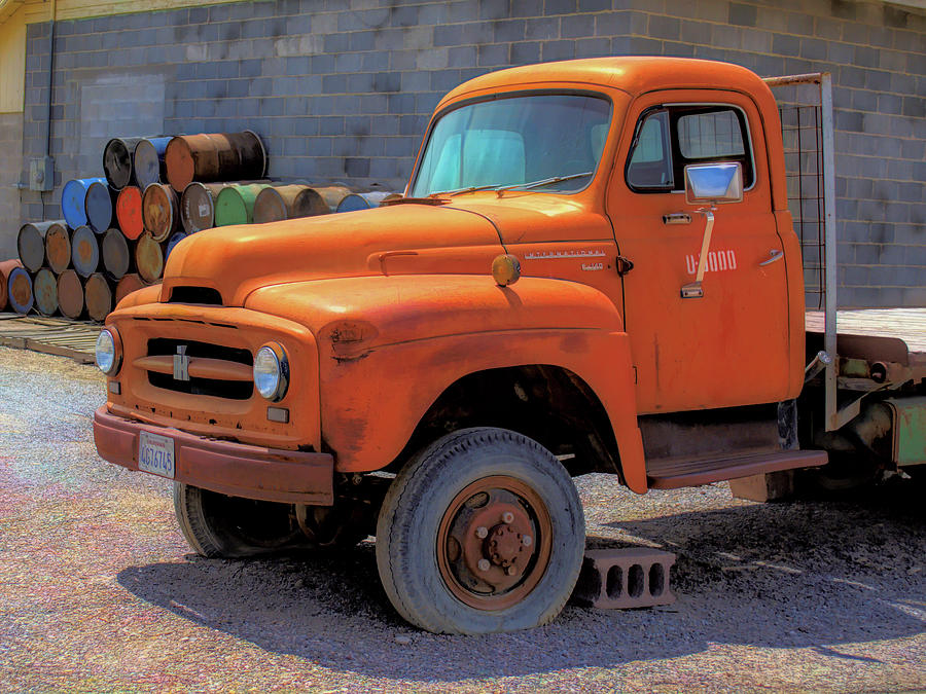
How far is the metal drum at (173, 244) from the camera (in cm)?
1268.8
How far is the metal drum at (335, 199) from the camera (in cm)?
1148.4
